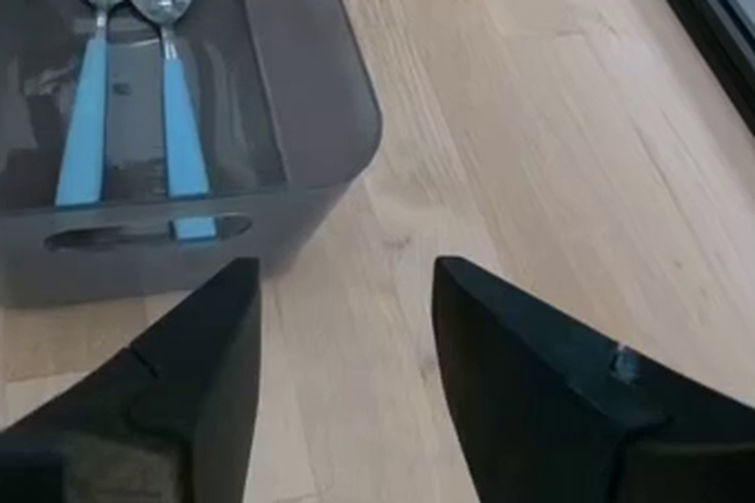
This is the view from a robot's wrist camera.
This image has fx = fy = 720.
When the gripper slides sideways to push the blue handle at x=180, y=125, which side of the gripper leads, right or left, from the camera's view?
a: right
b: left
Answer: b
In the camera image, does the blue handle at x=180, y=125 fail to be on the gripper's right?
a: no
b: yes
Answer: b
